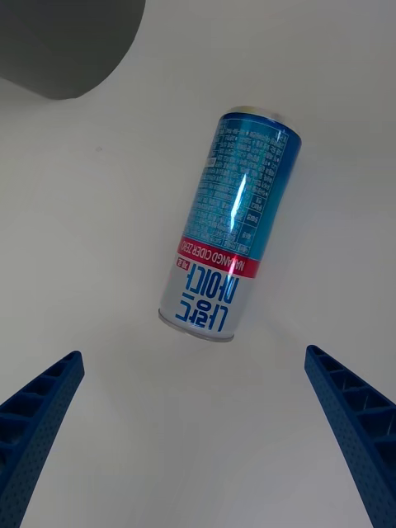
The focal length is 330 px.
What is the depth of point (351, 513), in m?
0.20
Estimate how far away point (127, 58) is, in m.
0.27
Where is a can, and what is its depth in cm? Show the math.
Position in the image: (226, 233)
Endpoints: (193, 334), (267, 112)
Size in pixels = √((267 - 193)² + (334 - 112)²) = 234 px
Actual size ≈ 13.1 cm
Distance from the camera = focal length · actual size / size in pixels = 330 · 13.1 / 234 = 18.5 cm
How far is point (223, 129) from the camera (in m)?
0.19
